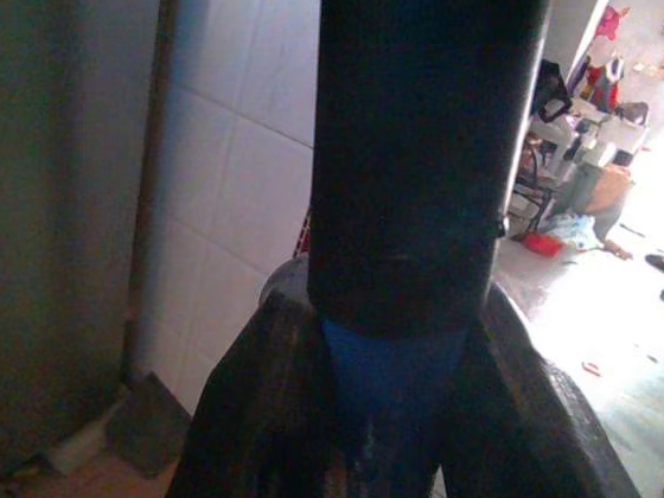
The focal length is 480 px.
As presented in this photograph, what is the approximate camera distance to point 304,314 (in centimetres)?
6.9

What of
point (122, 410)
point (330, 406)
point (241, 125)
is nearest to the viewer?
point (330, 406)

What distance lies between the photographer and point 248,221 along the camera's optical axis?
83.1 cm

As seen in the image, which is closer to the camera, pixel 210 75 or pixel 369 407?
pixel 369 407

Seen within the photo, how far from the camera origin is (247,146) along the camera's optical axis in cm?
79.7

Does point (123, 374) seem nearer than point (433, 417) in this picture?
No

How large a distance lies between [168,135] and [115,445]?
2.081ft

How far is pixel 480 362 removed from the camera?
67 mm

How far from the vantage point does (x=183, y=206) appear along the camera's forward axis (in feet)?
2.962

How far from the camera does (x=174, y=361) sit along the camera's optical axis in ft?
3.346

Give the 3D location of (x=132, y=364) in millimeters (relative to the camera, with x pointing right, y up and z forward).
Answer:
(-431, -249, 1043)

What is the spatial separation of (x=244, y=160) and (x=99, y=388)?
21.16 inches

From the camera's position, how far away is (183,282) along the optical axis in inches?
37.37

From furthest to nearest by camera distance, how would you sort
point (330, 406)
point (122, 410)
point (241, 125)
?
point (122, 410) → point (241, 125) → point (330, 406)

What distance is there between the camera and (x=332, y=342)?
6.6 centimetres

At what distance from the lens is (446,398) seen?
0.240 feet

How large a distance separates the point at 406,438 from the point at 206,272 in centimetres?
87.2

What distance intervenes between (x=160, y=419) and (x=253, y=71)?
2.377 feet

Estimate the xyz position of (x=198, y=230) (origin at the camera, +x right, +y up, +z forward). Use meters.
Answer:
(-0.247, 0.035, 0.897)

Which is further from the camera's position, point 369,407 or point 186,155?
point 186,155

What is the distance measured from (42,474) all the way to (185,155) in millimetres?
662

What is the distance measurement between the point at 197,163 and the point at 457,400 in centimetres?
84.9

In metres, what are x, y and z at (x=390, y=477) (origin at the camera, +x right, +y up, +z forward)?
(0.009, -0.036, 0.078)
